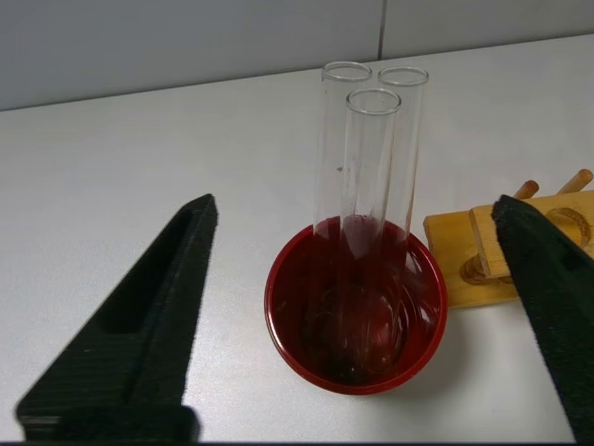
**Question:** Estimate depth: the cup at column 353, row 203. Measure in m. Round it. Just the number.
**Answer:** 0.19

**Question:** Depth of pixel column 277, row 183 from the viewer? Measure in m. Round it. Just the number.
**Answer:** 0.32

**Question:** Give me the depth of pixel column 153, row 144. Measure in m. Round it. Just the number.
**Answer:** 0.35

